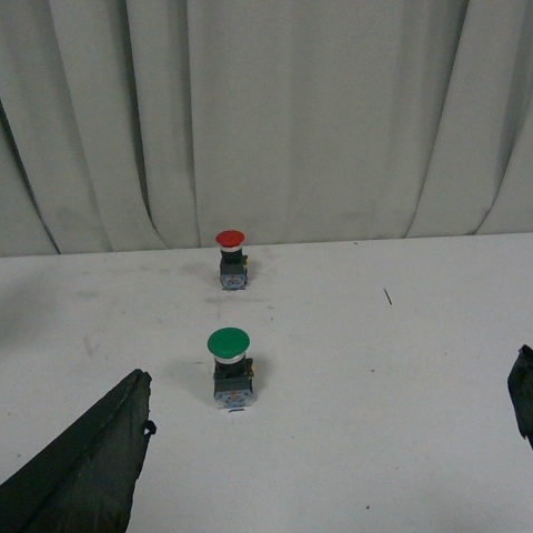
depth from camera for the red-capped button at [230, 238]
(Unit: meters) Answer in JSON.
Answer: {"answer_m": 0.579}
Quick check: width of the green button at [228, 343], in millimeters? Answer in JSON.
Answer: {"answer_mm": 37}
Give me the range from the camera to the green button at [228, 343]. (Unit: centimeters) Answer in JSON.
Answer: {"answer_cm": 40.2}
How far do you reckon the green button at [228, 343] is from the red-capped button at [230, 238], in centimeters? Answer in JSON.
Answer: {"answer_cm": 20.9}
